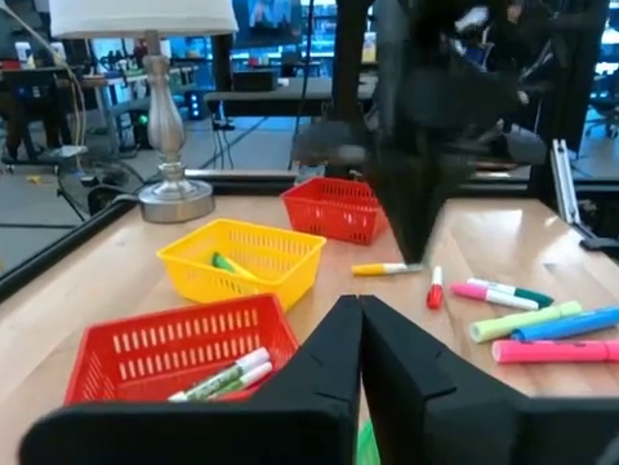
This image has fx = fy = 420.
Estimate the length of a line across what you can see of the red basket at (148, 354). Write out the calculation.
Actual span ≈ 15.4 cm
Edge pixels: (72, 373), (292, 332)
Span in the image = sqrt((292 - 72)^2 + (373 - 332)^2) = 224 px
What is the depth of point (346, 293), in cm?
47.4
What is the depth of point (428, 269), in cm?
52.0
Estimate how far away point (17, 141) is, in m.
3.693
